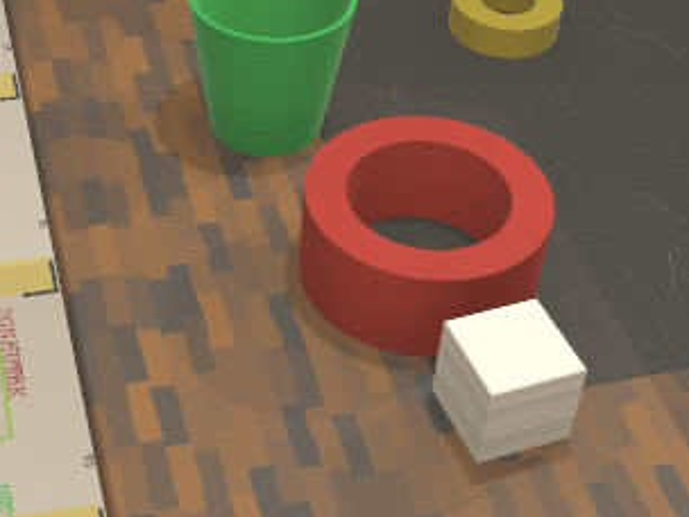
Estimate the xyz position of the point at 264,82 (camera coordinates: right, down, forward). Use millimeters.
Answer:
(-39, -85, 738)

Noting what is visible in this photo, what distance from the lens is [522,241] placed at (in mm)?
676

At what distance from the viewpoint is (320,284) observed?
690mm

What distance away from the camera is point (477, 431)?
0.635m

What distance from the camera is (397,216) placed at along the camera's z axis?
2.473 ft

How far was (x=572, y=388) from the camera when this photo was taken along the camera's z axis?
0.633m

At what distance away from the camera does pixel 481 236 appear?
74.2 cm

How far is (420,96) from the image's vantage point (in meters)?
0.828

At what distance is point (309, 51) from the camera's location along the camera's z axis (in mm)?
728

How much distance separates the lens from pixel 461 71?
0.847 meters
